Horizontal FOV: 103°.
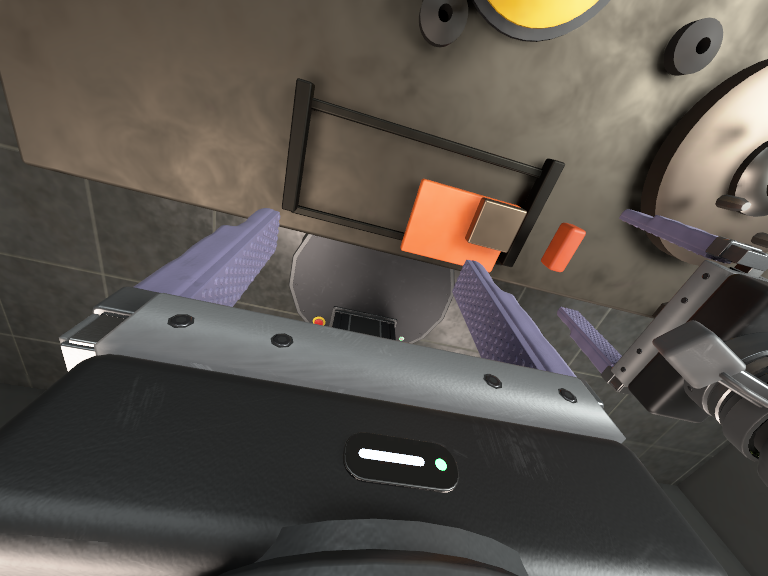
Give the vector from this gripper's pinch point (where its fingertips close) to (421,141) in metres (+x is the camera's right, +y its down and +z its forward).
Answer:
(0.054, -0.162, 0.199)

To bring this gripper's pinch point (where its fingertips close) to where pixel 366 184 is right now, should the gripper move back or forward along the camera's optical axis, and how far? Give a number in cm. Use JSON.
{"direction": "forward", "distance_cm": 22.9}

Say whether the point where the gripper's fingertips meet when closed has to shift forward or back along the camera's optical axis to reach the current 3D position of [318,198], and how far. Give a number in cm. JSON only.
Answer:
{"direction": "forward", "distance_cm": 23.7}

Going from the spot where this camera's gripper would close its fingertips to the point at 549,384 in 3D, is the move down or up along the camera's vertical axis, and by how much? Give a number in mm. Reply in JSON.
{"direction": "down", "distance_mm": 45}

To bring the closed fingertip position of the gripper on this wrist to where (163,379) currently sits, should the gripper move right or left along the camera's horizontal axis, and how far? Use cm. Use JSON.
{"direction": "left", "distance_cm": 2.9}

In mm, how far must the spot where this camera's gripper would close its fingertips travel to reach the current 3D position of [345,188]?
262

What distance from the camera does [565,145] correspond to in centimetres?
39.7

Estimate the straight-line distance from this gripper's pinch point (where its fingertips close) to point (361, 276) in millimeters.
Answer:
889

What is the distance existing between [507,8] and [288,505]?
1.472 feet

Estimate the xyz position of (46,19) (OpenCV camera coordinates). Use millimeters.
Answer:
(-356, -284, 325)

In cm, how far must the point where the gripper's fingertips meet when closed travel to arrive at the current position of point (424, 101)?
28.1

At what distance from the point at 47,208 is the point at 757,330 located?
6.038 ft

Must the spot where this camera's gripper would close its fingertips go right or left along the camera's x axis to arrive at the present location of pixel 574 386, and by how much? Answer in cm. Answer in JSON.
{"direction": "right", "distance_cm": 5.8}

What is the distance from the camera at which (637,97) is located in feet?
1.224

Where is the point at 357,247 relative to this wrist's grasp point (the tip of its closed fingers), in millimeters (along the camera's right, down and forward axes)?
(-81, -114, 834)

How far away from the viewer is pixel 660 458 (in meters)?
2.055

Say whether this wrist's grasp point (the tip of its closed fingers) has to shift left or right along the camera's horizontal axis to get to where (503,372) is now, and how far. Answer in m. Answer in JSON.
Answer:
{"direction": "right", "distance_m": 0.038}

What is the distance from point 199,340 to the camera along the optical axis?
6.1 cm

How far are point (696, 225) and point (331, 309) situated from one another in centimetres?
95.8

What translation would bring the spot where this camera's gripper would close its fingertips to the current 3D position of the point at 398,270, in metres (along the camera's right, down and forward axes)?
(0.057, -0.040, 0.879)
